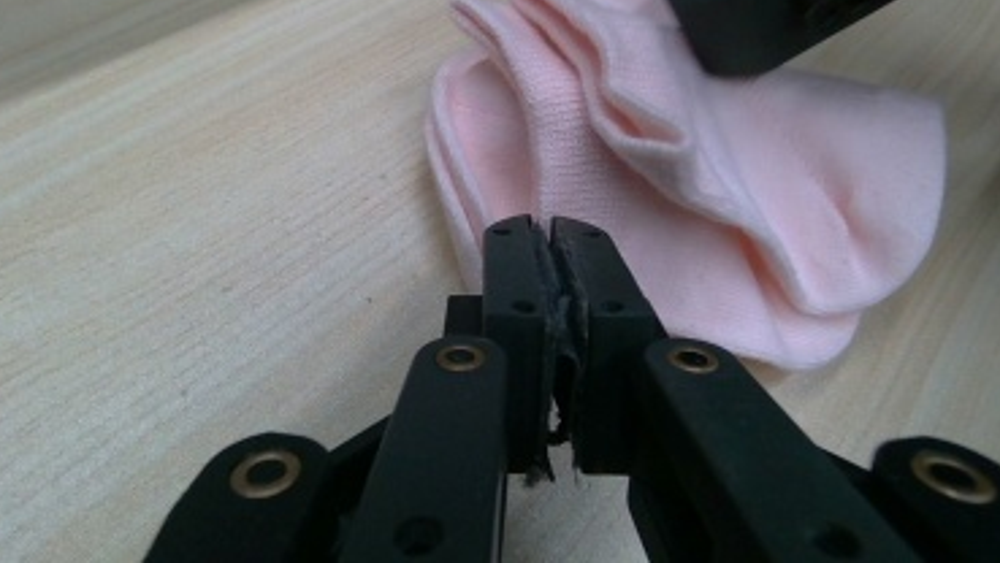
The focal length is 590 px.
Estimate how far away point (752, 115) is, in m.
0.115
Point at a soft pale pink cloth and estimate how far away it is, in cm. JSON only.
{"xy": [754, 182], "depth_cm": 10.7}
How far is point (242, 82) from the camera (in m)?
0.132
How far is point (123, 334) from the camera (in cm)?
10.0
